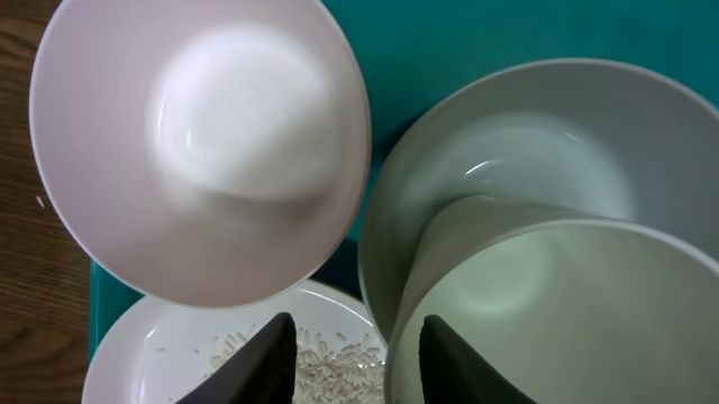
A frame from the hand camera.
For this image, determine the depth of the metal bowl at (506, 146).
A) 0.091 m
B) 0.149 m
B
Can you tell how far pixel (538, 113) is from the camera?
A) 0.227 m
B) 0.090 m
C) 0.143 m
C
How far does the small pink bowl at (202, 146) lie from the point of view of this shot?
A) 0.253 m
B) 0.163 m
B
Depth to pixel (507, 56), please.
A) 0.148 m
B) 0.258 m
A
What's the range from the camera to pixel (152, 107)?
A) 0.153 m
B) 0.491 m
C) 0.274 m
A
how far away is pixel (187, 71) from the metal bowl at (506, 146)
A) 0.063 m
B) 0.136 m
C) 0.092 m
B
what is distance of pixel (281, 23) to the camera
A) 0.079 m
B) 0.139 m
B
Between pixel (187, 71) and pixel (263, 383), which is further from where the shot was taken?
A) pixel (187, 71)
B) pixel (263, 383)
A
